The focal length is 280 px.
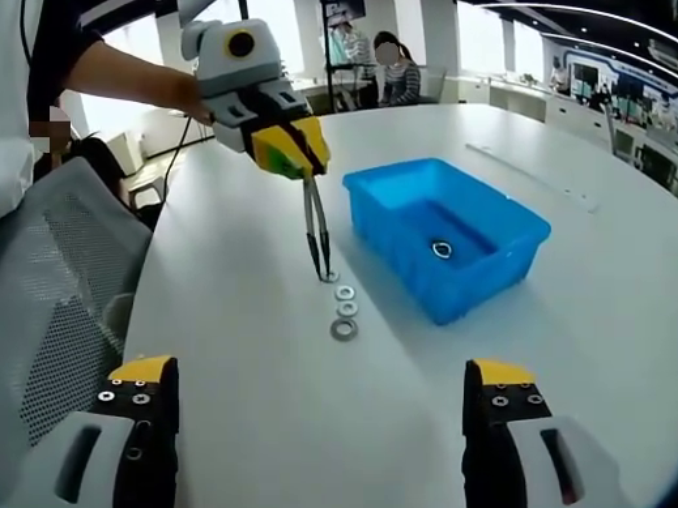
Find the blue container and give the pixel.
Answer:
[478,272]

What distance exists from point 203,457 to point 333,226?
0.245m

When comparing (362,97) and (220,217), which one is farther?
(362,97)

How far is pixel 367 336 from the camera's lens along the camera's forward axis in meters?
0.183

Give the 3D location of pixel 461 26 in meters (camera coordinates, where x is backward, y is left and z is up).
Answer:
(-3.043, -2.113, 3.681)

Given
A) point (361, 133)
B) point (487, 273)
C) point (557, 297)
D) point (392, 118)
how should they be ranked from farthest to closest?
point (392, 118) → point (361, 133) → point (557, 297) → point (487, 273)

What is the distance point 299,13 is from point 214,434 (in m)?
4.645

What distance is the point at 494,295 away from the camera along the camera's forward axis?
7.75 inches

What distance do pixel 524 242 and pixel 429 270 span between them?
0.074 meters

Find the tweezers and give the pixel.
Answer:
[318,226]

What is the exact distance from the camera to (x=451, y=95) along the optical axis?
307.7 centimetres

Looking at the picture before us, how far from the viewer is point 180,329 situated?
0.193 metres

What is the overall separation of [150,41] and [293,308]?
4598mm

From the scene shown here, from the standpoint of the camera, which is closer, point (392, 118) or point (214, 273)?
point (214, 273)

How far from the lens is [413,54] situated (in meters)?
3.299

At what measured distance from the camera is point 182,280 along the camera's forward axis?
24.1 cm

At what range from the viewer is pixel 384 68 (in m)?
1.921

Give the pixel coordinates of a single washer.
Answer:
(442, 248)

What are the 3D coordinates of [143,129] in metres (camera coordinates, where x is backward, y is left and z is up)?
(-3.135, 3.000, 1.882)

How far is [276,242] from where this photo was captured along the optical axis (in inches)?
11.01
